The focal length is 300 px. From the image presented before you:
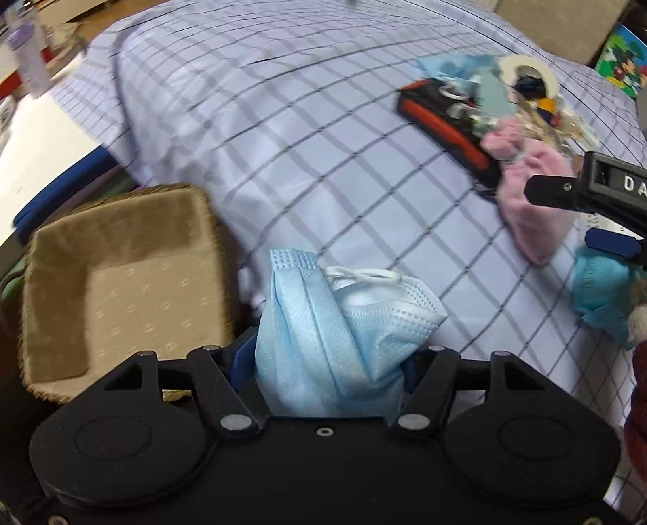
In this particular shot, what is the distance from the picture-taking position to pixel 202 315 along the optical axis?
0.299 meters

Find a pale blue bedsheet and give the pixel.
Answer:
(282, 141)

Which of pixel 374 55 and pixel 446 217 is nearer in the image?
pixel 446 217

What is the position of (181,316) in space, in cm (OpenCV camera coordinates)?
(-15.6, 5.7, 29.5)

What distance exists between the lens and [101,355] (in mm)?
262

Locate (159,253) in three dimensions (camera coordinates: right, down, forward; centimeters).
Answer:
(-19.2, -1.2, 30.8)

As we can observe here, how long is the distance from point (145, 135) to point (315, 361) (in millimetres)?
343

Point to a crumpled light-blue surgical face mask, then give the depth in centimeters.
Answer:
(335, 323), 10.9 centimeters

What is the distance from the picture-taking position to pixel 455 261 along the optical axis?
20.5 centimetres

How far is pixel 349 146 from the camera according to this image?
22.7 cm

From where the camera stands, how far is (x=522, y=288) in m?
0.199

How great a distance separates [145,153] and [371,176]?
282 mm

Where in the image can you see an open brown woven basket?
[72,306]

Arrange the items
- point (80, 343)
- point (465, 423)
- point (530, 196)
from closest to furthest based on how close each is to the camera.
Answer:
point (465, 423) → point (530, 196) → point (80, 343)

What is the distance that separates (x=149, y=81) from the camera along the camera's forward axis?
10.49 inches

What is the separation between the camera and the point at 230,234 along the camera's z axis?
0.745ft

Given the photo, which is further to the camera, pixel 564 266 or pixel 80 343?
pixel 80 343

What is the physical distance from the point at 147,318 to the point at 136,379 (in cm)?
25.1

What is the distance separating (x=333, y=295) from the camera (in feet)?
0.385

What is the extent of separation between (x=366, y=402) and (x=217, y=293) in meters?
0.169
